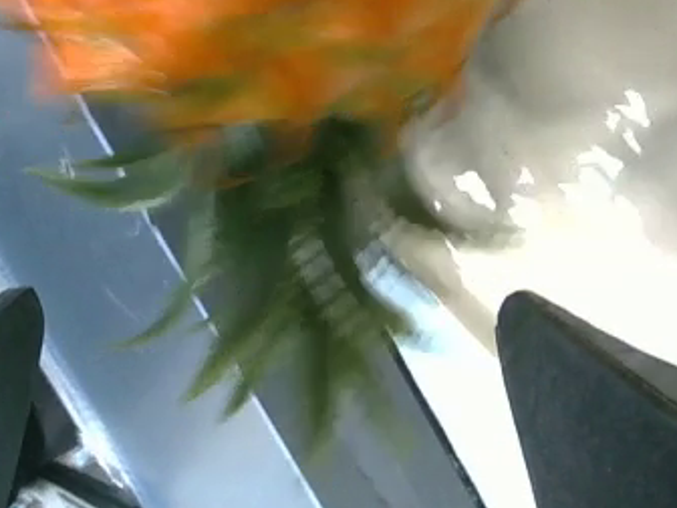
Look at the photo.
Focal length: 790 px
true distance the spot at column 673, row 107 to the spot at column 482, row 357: 11.0cm.
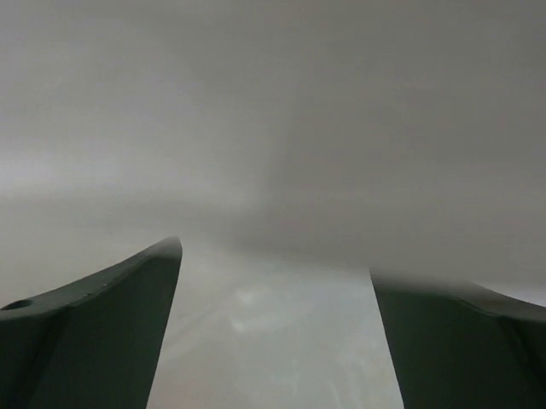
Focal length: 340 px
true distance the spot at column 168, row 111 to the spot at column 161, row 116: 0.7cm.
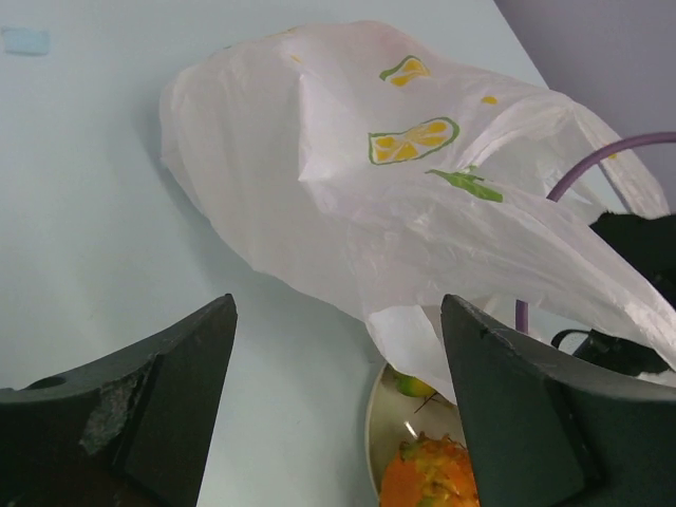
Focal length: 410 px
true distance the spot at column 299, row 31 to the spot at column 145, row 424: 32.6cm.
